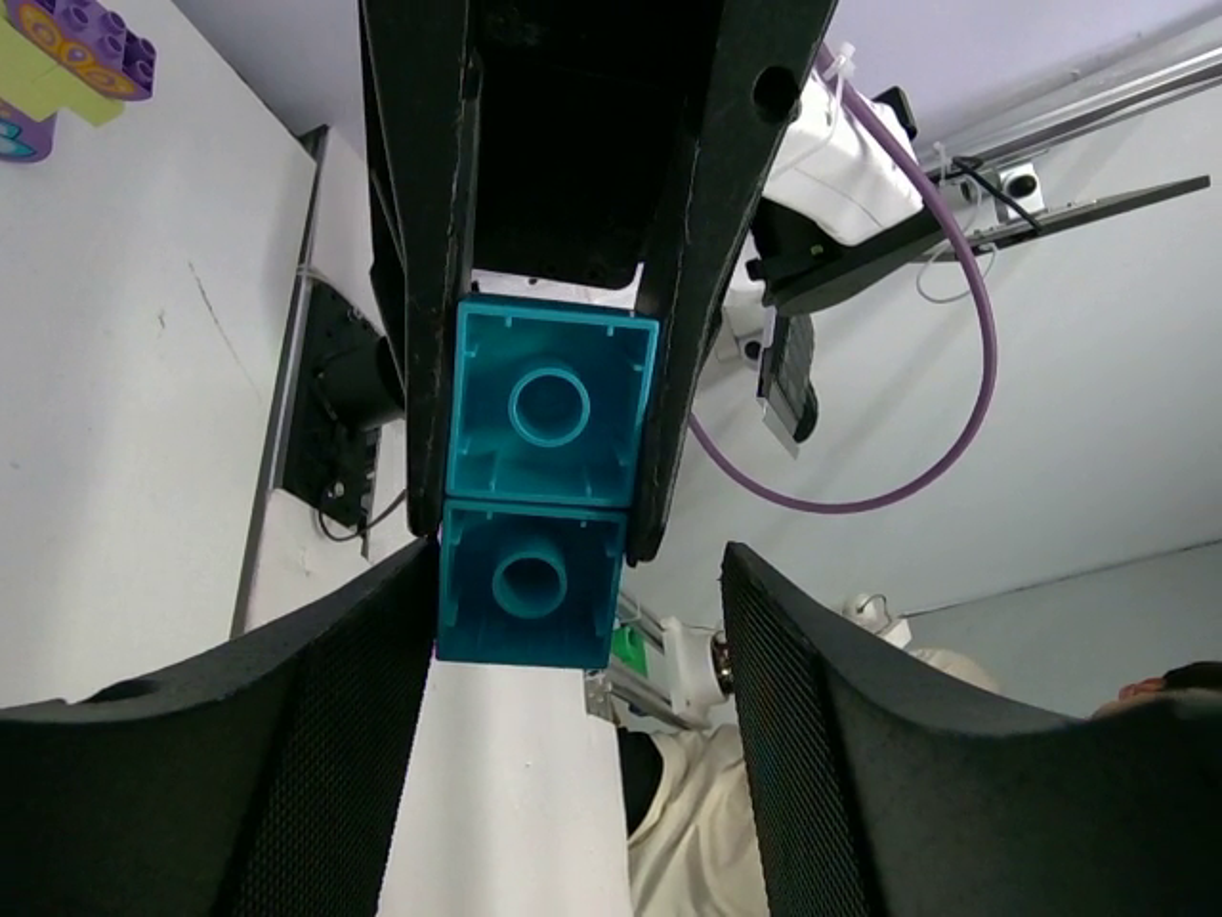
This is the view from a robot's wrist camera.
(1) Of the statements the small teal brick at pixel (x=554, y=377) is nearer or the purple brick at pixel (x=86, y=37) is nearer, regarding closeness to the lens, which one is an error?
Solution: the purple brick is nearer
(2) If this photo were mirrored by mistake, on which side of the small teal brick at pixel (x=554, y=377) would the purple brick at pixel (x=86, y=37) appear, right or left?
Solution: right
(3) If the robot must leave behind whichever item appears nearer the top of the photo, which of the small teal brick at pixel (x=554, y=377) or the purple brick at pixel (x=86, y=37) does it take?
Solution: the small teal brick
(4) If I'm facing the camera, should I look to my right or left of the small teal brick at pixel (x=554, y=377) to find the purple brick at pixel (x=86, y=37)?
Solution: right
